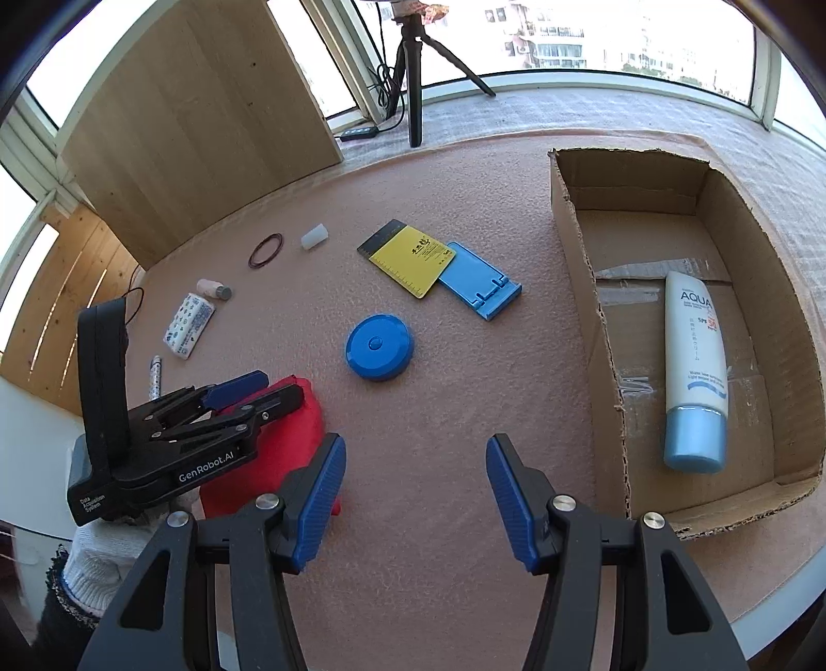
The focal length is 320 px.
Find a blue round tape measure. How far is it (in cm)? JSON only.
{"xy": [380, 346], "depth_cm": 22.5}
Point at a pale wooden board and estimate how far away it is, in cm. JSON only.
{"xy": [239, 141], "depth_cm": 34.0}
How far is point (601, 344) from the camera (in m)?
0.137
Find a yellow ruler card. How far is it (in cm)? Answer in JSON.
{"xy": [406, 252], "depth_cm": 26.7}
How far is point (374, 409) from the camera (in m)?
0.222
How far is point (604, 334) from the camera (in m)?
0.130
